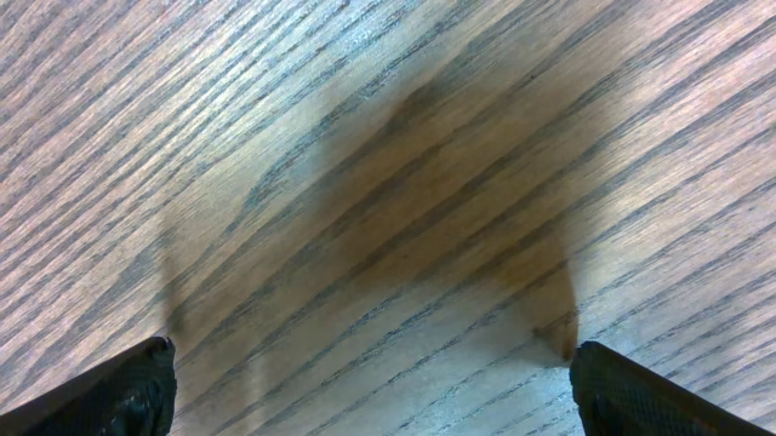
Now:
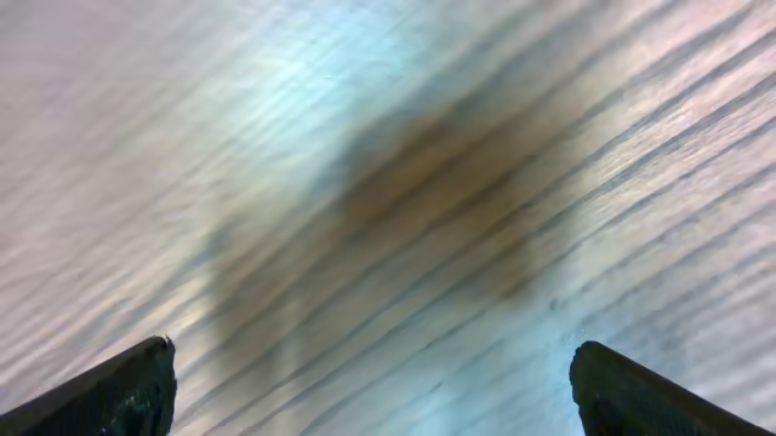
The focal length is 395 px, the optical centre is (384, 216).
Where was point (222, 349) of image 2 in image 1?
hidden
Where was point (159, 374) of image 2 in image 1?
on the gripper
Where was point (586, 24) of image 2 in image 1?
out of view
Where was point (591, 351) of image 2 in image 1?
on the gripper
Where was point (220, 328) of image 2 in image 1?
hidden
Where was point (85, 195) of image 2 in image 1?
out of view
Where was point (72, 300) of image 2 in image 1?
out of view
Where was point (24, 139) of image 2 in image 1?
out of view
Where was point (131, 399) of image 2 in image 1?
on the gripper
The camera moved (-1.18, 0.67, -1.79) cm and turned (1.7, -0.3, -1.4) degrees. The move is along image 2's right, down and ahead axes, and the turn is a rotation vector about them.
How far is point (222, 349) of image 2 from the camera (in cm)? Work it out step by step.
Match in image 1: hidden, so can't triangulate
Depth by eye ≈ 12.6 cm
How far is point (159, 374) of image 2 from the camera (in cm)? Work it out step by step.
Match in image 1: it moves with the camera, so can't triangulate
Depth by eye ≈ 8.8 cm
